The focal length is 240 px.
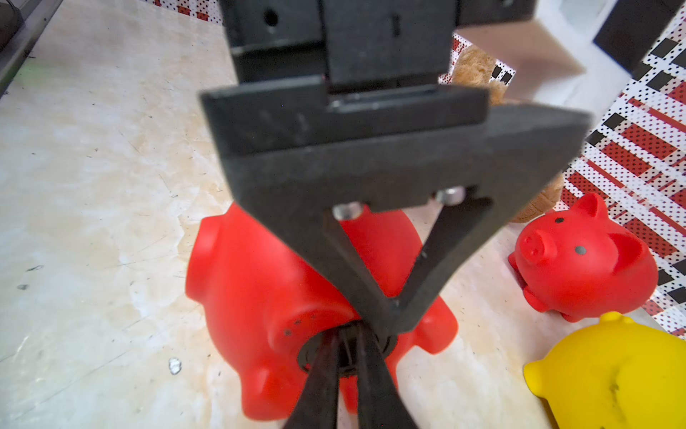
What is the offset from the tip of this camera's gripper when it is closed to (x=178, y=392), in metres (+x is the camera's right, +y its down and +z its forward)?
(-0.085, 0.035, 0.026)

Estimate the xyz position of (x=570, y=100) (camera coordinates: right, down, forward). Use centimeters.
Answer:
(8.6, -3.9, 9.1)

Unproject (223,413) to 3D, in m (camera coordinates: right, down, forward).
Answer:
(-0.062, 0.097, 0.122)

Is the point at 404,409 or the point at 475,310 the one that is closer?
the point at 404,409

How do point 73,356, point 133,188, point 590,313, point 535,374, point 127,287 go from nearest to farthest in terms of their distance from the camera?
point 73,356
point 127,287
point 133,188
point 535,374
point 590,313

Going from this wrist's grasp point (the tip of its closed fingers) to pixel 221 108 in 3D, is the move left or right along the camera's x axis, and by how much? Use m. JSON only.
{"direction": "left", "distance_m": 0.020}

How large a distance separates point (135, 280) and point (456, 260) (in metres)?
0.178

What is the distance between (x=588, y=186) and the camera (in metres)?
0.476

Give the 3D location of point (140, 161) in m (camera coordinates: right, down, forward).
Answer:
(-0.171, -0.039, 0.200)

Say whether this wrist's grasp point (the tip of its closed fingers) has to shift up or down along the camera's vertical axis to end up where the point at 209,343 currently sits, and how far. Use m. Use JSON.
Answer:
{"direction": "down", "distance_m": 0.021}

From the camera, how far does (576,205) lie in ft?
0.864

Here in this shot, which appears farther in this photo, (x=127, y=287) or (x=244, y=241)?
(x=127, y=287)

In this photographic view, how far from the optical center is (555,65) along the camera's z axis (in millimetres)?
90

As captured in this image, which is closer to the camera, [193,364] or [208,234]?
[208,234]

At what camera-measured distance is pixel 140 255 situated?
0.507 ft

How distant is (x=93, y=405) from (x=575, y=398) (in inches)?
11.10

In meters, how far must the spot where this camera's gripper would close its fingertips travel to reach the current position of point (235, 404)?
0.080

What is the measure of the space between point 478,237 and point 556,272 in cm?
25.6

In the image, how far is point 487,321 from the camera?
23.5 cm

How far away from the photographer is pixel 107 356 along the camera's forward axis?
0.120 m

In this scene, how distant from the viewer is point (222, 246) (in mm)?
94

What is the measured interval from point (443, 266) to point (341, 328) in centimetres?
4.3

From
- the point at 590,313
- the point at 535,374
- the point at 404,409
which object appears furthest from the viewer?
the point at 590,313

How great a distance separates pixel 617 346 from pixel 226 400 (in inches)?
9.94

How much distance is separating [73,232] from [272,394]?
16.1cm

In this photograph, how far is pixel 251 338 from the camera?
87 millimetres

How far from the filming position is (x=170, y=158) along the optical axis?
0.214 meters
